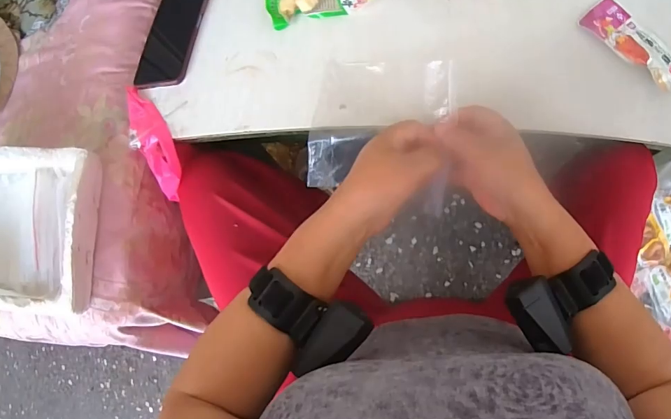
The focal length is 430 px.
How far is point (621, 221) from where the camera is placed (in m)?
0.392

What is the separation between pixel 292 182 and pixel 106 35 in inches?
15.98

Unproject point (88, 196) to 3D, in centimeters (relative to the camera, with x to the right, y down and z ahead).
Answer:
(-33.1, -2.5, 50.1)

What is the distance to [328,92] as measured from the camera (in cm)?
44.3

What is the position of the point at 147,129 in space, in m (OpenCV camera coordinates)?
(-0.232, -0.100, 0.482)

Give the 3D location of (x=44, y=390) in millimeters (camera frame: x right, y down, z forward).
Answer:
(-880, 477, 955)

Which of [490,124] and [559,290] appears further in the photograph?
[490,124]

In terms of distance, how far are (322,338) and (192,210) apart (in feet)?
0.854

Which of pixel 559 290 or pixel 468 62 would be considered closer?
pixel 559 290

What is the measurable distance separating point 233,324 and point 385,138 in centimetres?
18.6

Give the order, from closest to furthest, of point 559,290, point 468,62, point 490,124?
point 559,290
point 490,124
point 468,62

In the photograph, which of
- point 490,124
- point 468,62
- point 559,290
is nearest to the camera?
point 559,290

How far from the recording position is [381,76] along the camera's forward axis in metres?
0.436

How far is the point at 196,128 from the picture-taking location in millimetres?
468

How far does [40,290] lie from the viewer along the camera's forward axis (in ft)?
1.550

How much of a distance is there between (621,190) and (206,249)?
47.2 centimetres

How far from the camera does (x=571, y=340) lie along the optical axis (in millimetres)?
290

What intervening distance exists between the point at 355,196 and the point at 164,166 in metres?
0.266

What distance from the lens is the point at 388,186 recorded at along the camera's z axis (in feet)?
1.074

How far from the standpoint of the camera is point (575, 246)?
296 millimetres

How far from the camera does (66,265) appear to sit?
46.8 centimetres

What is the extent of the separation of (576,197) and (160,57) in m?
0.511
